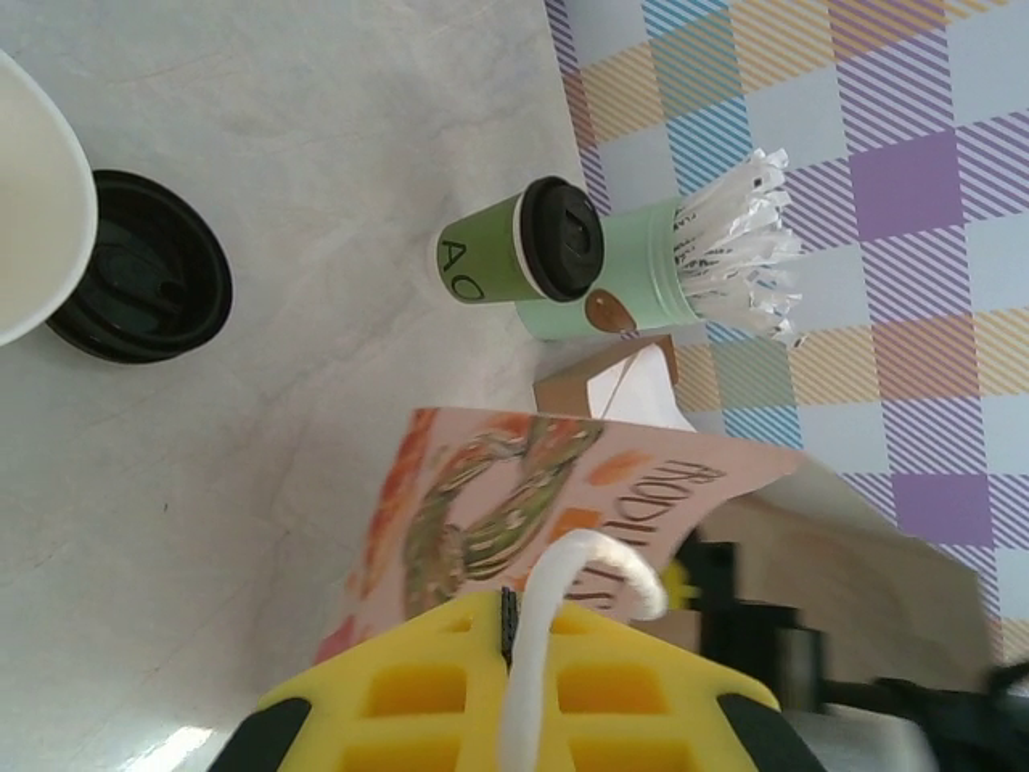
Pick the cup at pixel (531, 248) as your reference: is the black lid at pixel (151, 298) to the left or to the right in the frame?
left

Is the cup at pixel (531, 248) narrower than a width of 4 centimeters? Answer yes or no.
no

